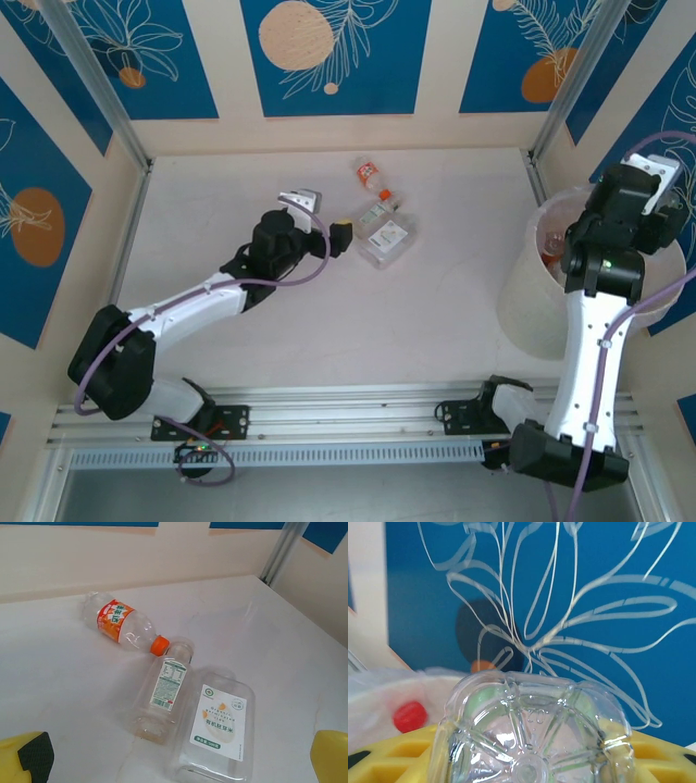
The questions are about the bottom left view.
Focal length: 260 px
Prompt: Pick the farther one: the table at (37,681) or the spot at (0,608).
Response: spot at (0,608)

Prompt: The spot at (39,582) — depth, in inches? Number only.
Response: 17.7

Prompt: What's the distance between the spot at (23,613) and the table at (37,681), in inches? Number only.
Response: 5.8

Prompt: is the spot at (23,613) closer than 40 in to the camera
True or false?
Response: True.

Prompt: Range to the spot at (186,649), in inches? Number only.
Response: 15.4

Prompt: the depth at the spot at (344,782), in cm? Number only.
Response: 7.7

